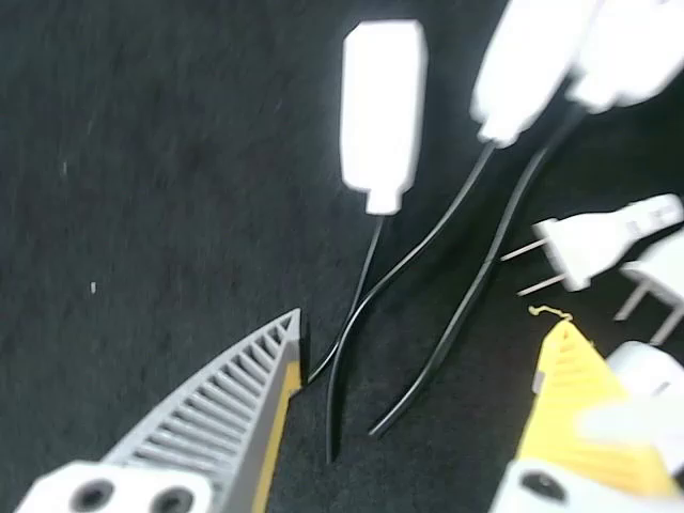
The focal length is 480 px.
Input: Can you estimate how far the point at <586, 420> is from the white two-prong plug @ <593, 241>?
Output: About 0.081 meters.
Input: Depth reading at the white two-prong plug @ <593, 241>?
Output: About 0.153 meters.
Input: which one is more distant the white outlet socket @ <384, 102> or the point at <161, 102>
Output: The point at <161, 102>.
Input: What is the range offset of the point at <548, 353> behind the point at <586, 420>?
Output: About 0.021 meters.
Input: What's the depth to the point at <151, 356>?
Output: About 0.195 meters.
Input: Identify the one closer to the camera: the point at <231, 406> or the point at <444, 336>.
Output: The point at <231, 406>.
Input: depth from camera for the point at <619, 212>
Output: About 0.157 meters.
